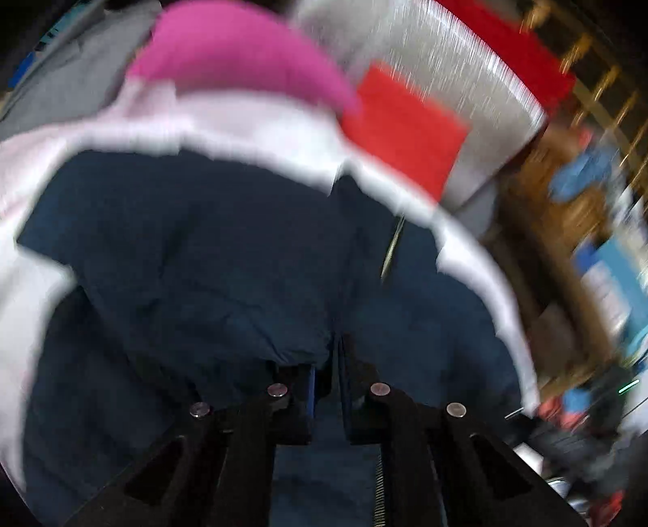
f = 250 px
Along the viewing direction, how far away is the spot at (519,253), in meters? I'd estimate 0.808 m.
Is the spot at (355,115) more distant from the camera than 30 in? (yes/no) No
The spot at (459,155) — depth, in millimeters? Somewhere near 723 mm.
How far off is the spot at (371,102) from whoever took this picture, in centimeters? I'd say 55.8 cm.
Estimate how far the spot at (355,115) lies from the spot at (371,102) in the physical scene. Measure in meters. It comes to 0.083 m.
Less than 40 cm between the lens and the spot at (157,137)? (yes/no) Yes
